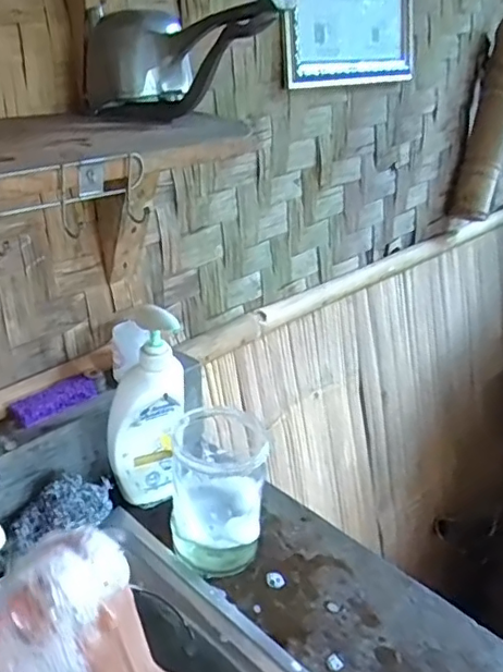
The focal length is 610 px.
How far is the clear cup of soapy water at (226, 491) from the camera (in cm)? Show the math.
Opposite edges: (222, 408), (217, 577)
Real size ≈ 18.2 cm
Size in pixels = √((222 − 217)² + (577 − 408)²) = 169 px
Distance from the camera = focal length × real size ÷ size in pixels = 610 × 18.2 ÷ 169 = 65.7 cm
